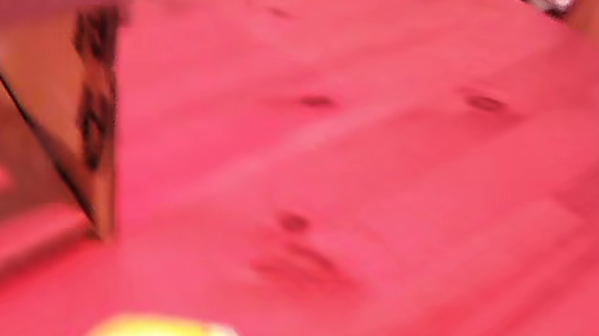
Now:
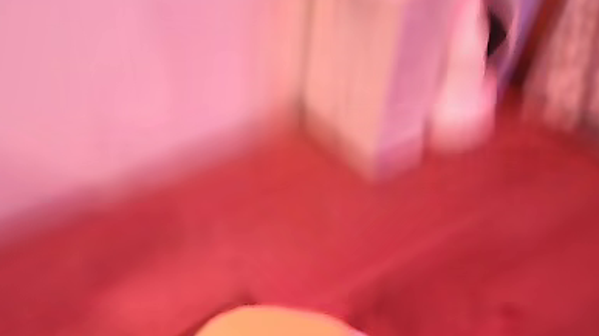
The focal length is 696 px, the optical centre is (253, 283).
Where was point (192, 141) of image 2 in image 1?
out of view
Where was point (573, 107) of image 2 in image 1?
out of view
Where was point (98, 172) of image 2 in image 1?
out of view
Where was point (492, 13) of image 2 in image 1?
out of view
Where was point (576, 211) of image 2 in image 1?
out of view
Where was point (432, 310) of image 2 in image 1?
[205, 2]
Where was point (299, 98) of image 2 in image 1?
out of view
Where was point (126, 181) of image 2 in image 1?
out of view
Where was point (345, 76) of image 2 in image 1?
out of view
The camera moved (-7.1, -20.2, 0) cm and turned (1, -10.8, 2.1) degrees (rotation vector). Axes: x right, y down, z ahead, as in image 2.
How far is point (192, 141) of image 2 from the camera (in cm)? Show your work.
Match in image 1: out of view, so can't triangulate
Depth by eye ≈ 56.6 cm
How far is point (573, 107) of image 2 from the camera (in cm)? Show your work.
Match in image 1: out of view, so can't triangulate
Depth by eye ≈ 64.0 cm
